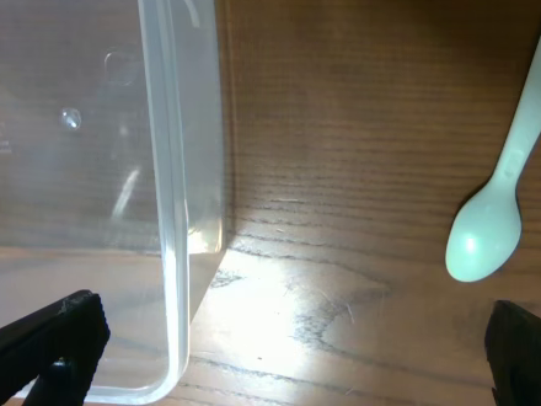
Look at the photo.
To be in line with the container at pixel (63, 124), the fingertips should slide 12.8 centimeters left.
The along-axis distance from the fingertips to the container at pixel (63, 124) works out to 14.2 centimeters.
